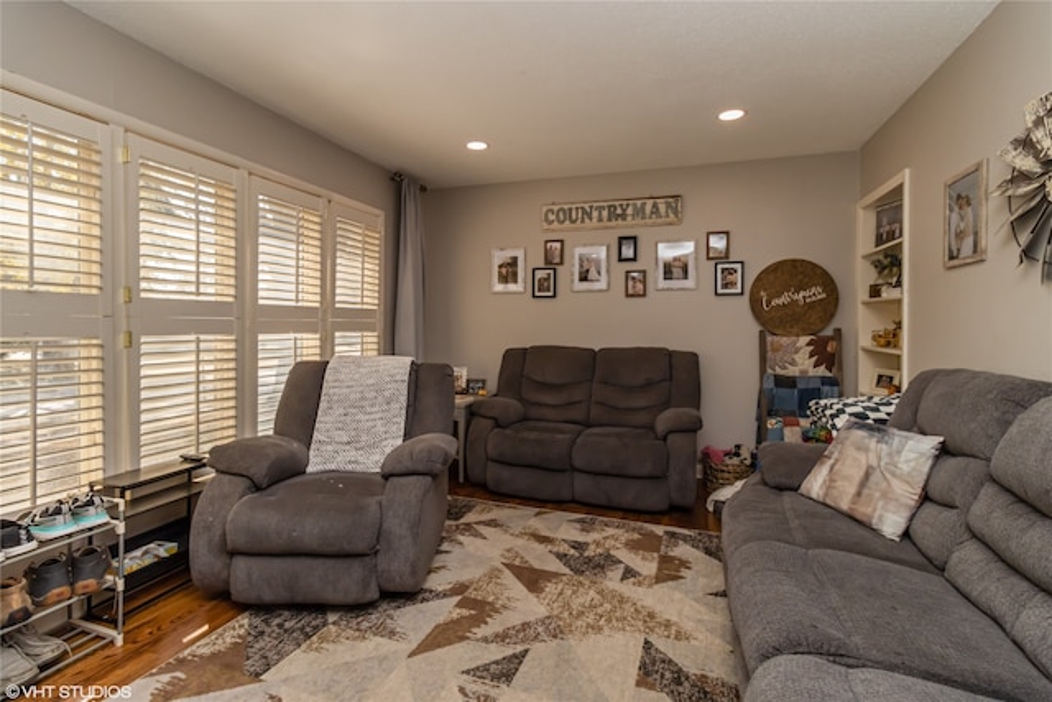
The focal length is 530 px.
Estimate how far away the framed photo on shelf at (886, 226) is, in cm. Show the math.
Edge pixels: (888, 202), (888, 243)
Real size ≈ 26.3 cm
Size in pixels = 243 − 202 = 41 px
Distance = focal length × real size ÷ size in pixels = 530 × 26.3 ÷ 41 = 340.0 cm
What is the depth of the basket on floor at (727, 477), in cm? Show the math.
Edge pixels: (702, 469), (753, 469)
Real size ≈ 35.6 cm
Size in pixels = 753 − 702 = 51 px
Distance = focal length × real size ÷ size in pixels = 530 × 35.6 ÷ 51 = 370.0 cm
